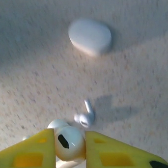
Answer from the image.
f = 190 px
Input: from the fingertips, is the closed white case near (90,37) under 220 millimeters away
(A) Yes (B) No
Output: A
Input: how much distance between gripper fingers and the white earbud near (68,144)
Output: 0.010 meters.
